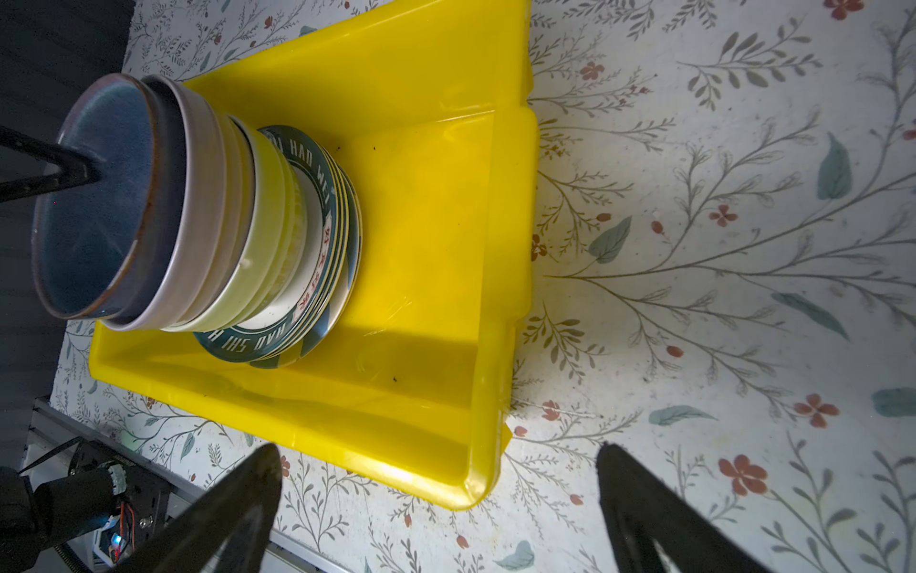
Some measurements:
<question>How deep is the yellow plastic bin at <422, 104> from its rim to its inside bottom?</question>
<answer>0.093 metres.</answer>
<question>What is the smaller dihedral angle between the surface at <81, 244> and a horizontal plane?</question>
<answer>33 degrees.</answer>
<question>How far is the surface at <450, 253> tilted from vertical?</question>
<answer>89 degrees.</answer>
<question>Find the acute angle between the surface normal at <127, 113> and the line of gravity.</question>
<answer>37 degrees.</answer>
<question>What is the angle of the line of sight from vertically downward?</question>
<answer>23 degrees.</answer>
